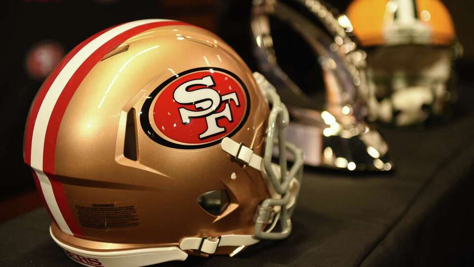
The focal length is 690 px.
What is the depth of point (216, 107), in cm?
83.1
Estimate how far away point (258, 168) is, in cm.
86.6
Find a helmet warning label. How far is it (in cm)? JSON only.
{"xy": [107, 215], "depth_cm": 81.3}
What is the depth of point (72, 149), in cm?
79.3
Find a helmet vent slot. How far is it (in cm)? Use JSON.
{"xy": [131, 137], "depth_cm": 80.8}
